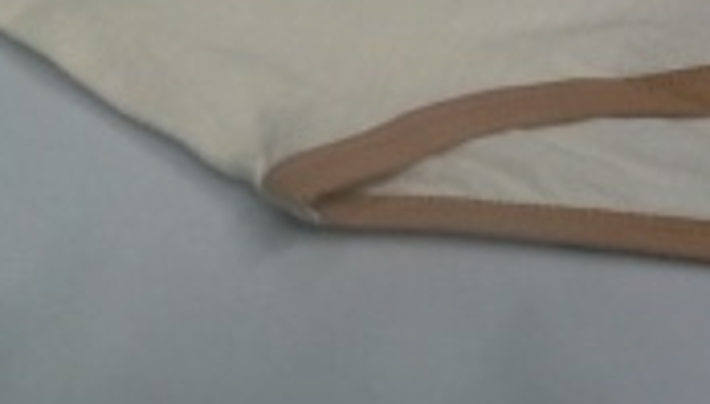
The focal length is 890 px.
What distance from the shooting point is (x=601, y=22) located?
0.226 meters

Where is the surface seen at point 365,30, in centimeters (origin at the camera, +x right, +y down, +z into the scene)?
(0.2, -4.2, 21.9)

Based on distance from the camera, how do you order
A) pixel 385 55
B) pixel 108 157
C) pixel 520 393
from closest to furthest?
pixel 520 393 → pixel 108 157 → pixel 385 55

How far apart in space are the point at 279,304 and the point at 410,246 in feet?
0.096

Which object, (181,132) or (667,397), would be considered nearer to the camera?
(667,397)

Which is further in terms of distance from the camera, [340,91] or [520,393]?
[340,91]

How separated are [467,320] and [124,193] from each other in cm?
7.4

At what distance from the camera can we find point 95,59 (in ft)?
0.672

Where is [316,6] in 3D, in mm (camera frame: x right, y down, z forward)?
(-10, -50, 223)

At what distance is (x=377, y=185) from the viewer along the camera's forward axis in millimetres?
189

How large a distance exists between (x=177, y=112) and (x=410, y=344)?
0.074 meters

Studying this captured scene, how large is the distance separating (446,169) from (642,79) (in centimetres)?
5.6

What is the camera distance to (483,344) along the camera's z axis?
169 millimetres

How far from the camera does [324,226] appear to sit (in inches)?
7.16

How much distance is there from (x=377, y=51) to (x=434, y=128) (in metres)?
0.029

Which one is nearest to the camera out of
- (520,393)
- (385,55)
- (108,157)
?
(520,393)

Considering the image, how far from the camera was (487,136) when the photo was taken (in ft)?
0.656

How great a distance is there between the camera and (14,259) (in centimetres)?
17.1

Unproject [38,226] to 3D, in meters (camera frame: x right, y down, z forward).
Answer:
(-0.065, 0.005, 0.177)

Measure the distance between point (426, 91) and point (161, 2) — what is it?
2.81 inches

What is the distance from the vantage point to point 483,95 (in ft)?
0.678

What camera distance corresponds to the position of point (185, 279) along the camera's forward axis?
0.564ft
